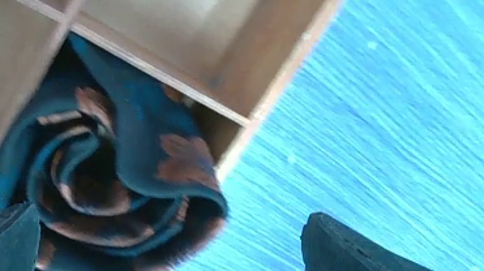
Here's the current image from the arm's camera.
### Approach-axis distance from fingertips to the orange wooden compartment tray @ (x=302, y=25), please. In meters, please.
0.089

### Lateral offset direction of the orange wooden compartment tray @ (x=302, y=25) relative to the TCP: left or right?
right

